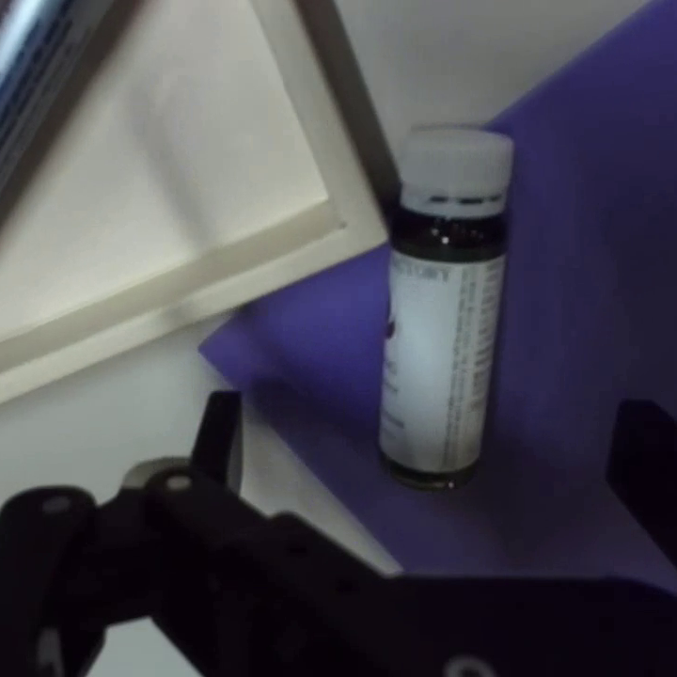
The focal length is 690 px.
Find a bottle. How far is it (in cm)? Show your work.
Location: (442, 358)
Opposite edges: (389, 304), (499, 312)
Size in the image = √((499 - 389)² + (312 - 304)²) = 110 px
Real size ≈ 2.3 cm
Distance = focal length × real size / size in the image = 690 × 2.3 / 110 = 14.4 cm
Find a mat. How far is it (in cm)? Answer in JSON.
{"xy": [637, 188], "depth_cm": 15.2}
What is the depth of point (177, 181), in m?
0.16
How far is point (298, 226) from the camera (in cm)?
15.0
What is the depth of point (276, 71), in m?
0.15
